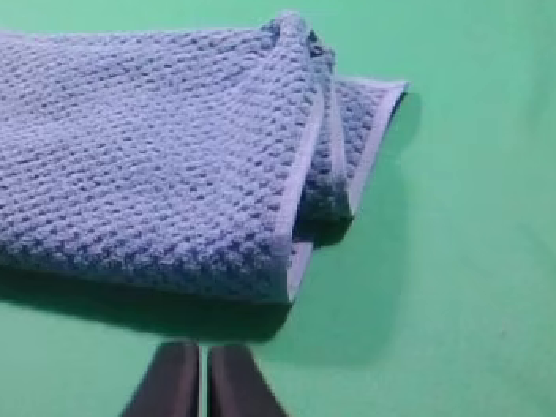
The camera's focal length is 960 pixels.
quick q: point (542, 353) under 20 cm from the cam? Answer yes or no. no
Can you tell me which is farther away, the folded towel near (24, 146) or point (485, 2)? point (485, 2)
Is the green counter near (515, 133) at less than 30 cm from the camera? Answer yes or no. no
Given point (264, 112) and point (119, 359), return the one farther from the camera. point (264, 112)
